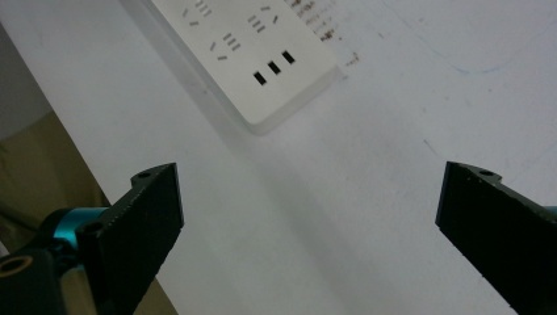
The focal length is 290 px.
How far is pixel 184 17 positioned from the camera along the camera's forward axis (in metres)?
0.24

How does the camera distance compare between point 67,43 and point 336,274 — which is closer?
point 336,274

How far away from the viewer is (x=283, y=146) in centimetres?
23.7

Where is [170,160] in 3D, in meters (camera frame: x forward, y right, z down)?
(0.242, -0.092, 0.003)

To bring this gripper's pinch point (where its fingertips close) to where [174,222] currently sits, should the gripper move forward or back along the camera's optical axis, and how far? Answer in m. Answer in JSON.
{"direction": "back", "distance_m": 0.019}

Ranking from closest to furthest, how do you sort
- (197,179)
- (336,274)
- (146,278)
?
(146,278), (336,274), (197,179)

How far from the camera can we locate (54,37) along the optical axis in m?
0.28

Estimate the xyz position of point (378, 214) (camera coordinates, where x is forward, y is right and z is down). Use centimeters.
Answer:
(22.0, 7.8, 4.4)

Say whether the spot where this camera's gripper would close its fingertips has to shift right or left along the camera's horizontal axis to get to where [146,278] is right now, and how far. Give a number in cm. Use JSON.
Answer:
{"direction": "left", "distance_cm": 4.4}

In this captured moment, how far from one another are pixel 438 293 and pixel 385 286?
0.123 feet

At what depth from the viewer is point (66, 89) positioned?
0.865 feet

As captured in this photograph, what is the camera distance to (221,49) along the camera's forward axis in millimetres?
228

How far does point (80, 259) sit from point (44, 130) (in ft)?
1.31

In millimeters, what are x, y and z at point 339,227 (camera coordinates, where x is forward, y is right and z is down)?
(220, 47, 55)

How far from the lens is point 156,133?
0.814 feet

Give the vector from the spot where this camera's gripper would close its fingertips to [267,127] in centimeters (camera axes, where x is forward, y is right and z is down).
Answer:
(11.6, -1.7, -3.0)

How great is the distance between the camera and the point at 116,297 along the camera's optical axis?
6.3 cm

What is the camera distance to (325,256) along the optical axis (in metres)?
0.22

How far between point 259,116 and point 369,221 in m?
0.12

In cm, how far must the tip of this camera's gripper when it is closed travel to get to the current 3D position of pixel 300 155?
12.3

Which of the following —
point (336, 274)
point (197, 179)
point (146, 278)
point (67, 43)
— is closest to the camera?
point (146, 278)

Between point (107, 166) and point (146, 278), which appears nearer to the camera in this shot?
point (146, 278)

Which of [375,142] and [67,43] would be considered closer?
[375,142]

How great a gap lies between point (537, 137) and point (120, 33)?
37.4 cm

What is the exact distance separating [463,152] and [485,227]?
0.17 m

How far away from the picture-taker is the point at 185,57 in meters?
0.26

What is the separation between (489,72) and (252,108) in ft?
0.65
